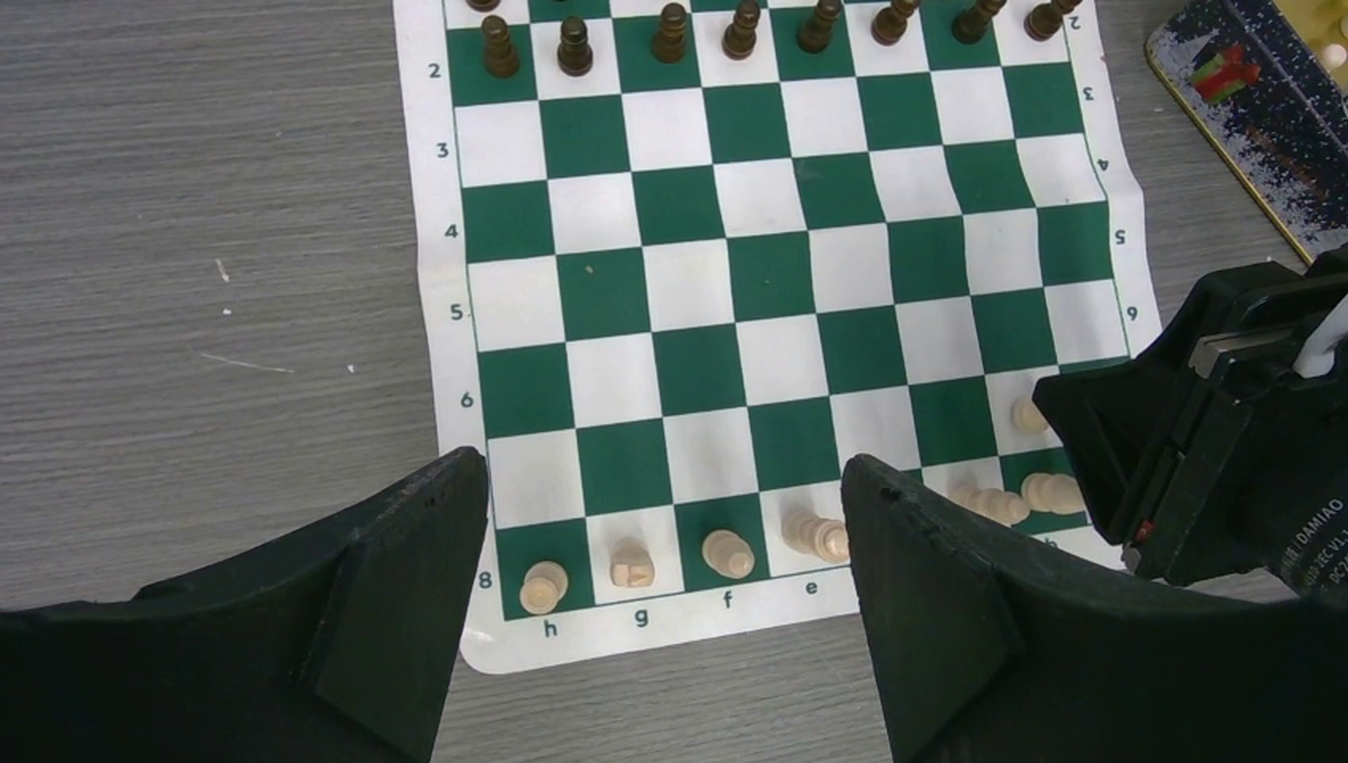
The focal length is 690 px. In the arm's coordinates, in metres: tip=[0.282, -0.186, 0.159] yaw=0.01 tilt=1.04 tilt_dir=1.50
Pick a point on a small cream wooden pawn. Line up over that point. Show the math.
Small cream wooden pawn: at (727, 555)
Spot straight below the gripper: (625, 484)
Gap right in the picture ≈ 0.037 m
Gap up in the picture ≈ -0.027 m
Picture right, in the arm's axes = (cos(yaw), sin(yaw)) = (cos(0.01), sin(0.01)) = (1.000, 0.010)
Picture up, in the arm's axes = (-sin(yaw), cos(yaw)) = (-0.010, 1.000)
Move = gap right × picture right + gap up × picture up = 0.037 × (1.000, 0.010) + (-0.027) × (-0.010, 1.000) = (0.037, -0.027) m
New position = tip + move = (0.282, -0.186) + (0.037, -0.027) = (0.319, -0.213) m
Distance to move = √(0.037² + (-0.027)²) = 0.046 m
Lined up before moving (within 0.02 m)? 0.046 ≥ 0.02, so no
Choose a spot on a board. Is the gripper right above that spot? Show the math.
Board: at (774, 255)
Spot straight below the gripper: (625, 484)
Gap right in the picture ≈ 0.065 m
Gap up in the picture ≈ 0.100 m
Picture right, in the arm's axes = (cos(yaw), sin(yaw)) = (cos(0.01), sin(0.01)) = (1.000, 0.010)
Picture up, in the arm's axes = (-sin(yaw), cos(yaw)) = (-0.010, 1.000)
Move = gap right × picture right + gap up × picture up = 0.065 × (1.000, 0.010) + 0.100 × (-0.010, 1.000) = (0.064, 0.101) m
New position = tip + move = (0.282, -0.186) + (0.064, 0.101) = (0.346, -0.085) m
Distance to move = √(0.064² + 0.101²) = 0.120 m
Lined up (within 0.02 m)? 0.120 ≥ 0.02, so no
